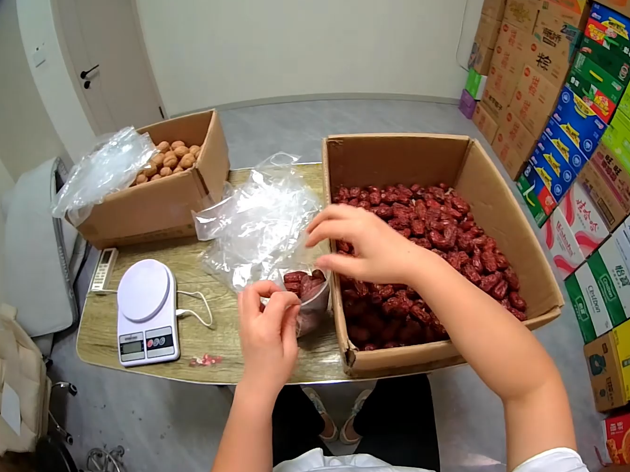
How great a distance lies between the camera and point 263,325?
296 millimetres

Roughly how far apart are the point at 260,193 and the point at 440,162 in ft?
1.346

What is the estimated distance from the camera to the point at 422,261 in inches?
11.55

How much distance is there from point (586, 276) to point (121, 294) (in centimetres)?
187.3

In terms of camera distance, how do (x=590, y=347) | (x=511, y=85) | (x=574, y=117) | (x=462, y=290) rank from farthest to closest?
(x=511, y=85), (x=574, y=117), (x=590, y=347), (x=462, y=290)

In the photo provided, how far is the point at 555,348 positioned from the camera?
1079 mm

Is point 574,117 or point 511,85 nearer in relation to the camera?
point 574,117

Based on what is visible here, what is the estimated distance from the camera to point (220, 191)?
1.934 ft

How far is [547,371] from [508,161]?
2.092 m

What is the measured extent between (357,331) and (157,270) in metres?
0.417

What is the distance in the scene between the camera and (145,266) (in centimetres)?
54.1

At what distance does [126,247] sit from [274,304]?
21.45 inches

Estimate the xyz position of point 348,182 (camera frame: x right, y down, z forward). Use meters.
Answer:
(0.074, -0.122, 0.643)

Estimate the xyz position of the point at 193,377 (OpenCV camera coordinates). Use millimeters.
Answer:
(-232, 250, 450)

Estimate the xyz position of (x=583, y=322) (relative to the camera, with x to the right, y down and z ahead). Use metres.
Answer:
(1.389, 0.442, 0.970)

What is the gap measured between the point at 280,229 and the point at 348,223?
283 mm

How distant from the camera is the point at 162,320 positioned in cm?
48.8

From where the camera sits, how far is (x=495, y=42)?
163.9 cm

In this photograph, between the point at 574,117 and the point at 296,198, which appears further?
the point at 574,117

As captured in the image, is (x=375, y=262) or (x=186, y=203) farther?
(x=186, y=203)

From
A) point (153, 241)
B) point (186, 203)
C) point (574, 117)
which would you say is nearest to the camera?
point (186, 203)

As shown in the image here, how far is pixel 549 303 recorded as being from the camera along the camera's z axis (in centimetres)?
32.8

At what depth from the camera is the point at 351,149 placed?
1.917 feet
